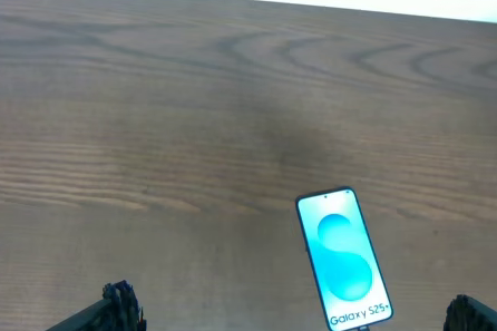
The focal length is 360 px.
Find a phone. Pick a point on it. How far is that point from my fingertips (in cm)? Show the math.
Where the fingertips would meet: pixel (288, 316), depth ~ 9.5 cm
Phone: pixel (354, 300), depth ~ 40.3 cm
Ahead = object depth - fingertip depth = 40.3 - 9.5 = 30.8 cm
Right of the fingertips ~ 7.0 cm
Down from the fingertips ~ 9.1 cm
Straight-line distance = sqrt(ahead**2 + right**2 + down**2) = sqrt(30.8**2 + 7.0**2 + 9.1**2) = 32.9 cm
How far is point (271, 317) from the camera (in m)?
0.394
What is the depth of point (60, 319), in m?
0.371
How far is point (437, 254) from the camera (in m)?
0.441
